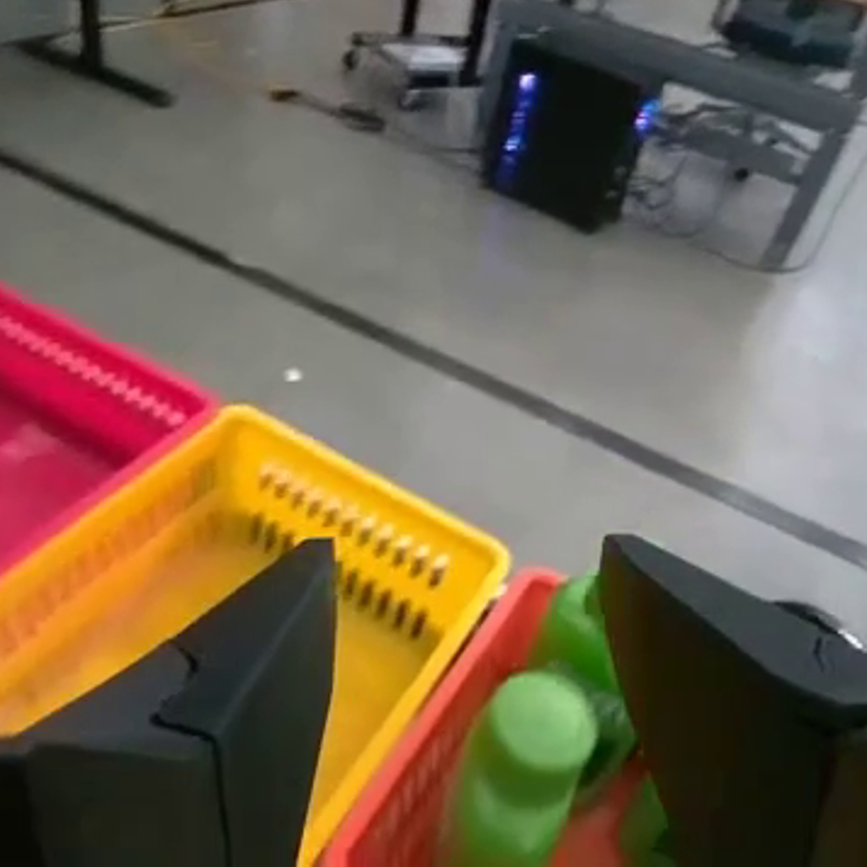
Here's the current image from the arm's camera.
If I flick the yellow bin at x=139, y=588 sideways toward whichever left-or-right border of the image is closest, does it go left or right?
left
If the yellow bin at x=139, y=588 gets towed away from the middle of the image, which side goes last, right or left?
right
